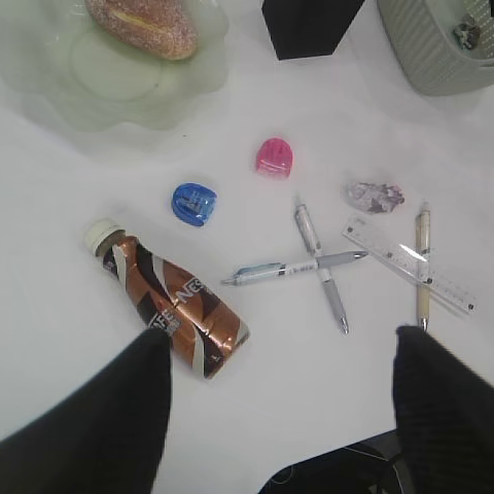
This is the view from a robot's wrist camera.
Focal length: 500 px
- 0.022 m of clearance, enough for the coffee at <171, 304>? Reply YES or NO.
= NO.
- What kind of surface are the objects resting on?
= The objects are resting on a plain white surface.
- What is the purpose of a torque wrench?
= A torque wrench is used to tighten a fastener to a specified torque.
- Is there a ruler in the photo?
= Yes, a transparent ruler is visible.
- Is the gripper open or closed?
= The gripper is open.
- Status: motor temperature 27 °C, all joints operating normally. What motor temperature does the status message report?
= The reported motor temperature is 27 °C.
- Need the coffee at <171, 304>'s length. Answer in m.
= 0.16
